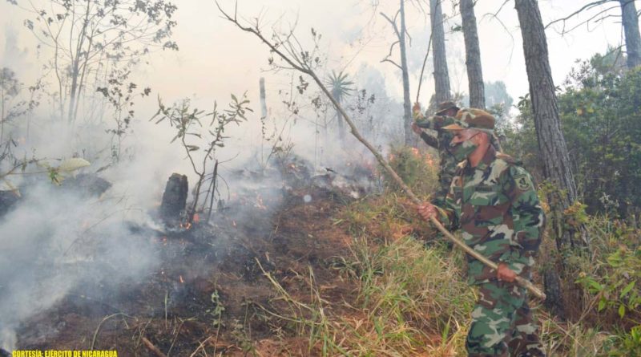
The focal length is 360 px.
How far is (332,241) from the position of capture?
5102mm

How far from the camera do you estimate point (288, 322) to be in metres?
3.38

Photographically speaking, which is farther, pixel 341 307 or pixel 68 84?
pixel 68 84

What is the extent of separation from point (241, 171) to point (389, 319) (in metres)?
4.80

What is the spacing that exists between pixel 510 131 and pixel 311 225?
179 inches

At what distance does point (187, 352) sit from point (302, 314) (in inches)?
41.4

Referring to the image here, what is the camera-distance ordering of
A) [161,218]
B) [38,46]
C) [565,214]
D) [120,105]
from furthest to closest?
[38,46], [120,105], [161,218], [565,214]

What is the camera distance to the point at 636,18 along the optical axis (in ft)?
32.2

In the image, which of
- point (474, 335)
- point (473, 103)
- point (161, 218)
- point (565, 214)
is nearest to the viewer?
point (474, 335)

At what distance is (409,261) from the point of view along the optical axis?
4.47 metres

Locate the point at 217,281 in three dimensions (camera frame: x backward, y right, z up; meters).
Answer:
(-3.84, -1.08, -1.09)

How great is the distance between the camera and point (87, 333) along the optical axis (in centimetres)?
299

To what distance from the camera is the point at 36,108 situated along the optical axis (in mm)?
9430

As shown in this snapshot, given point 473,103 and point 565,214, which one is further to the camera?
point 473,103

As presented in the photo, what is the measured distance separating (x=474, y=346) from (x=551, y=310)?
184cm

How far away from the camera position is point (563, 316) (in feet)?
12.5

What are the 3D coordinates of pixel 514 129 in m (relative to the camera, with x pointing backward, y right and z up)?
(-7.40, 3.92, 0.99)

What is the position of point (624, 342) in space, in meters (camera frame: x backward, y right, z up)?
(-2.83, 2.36, -1.27)

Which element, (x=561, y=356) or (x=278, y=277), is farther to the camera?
(x=278, y=277)

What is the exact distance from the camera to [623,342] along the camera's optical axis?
288 centimetres

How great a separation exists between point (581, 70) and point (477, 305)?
7071 mm

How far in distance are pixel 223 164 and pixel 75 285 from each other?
4558 mm

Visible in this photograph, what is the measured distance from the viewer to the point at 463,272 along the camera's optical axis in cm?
455
